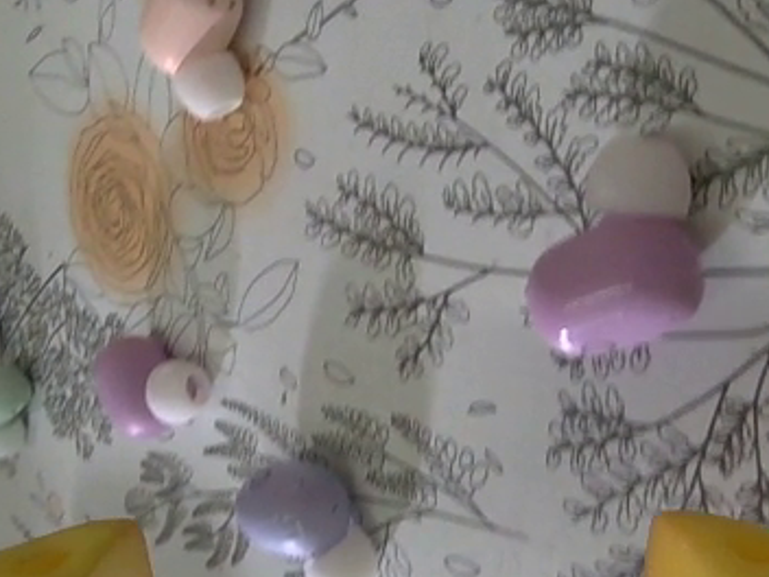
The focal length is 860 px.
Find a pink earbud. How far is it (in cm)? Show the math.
Location: (195, 5)
Edge pixels: (140, 37), (232, 37)
Size in pixels = 232 - 140 = 92 px
Physical size ≈ 1.6 cm
Depth = focal length * physical size / size in pixels = 860 * 1.6 / 92 = 15.0 cm
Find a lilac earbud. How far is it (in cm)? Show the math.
Location: (617, 285)
Edge pixels: (544, 252), (692, 234)
Size in pixels = sqrt((692 - 544)^2 + (252 - 234)^2) = 149 px
Physical size ≈ 1.7 cm
Depth = focal length * physical size / size in pixels = 860 * 1.7 / 149 = 9.8 cm
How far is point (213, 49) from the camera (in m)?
0.146
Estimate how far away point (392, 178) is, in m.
0.133
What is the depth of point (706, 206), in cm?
10.2
